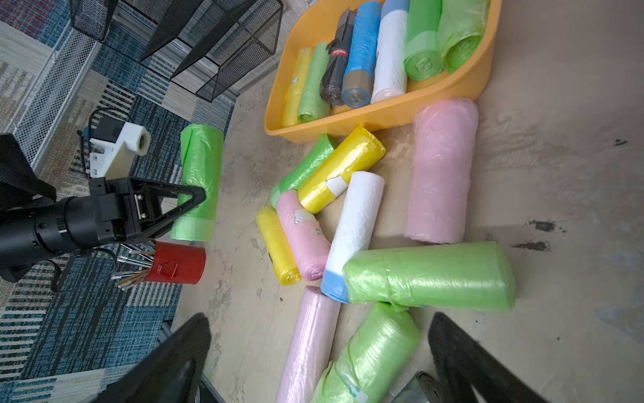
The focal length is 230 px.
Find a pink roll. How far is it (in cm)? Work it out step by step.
Position in the image: (446, 122)
Opposite edges: (435, 243), (448, 99)
Size in pixels = sqrt((448 - 435)**2 + (243 - 99)**2) = 145 px
Physical size ~ 13.1 cm
Distance from the camera = focal length * physical size / size in pixels = 230 * 13.1 / 145 = 20.8 cm
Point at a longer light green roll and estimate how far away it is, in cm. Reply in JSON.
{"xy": [359, 378], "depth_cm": 20.9}
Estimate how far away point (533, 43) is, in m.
0.229
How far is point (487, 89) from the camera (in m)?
0.246
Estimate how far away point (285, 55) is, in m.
0.451
